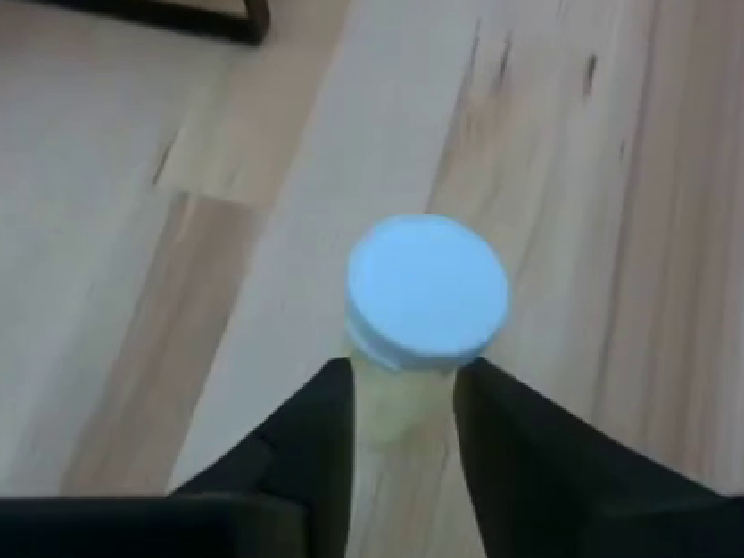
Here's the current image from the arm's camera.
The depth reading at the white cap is 10 centimeters.
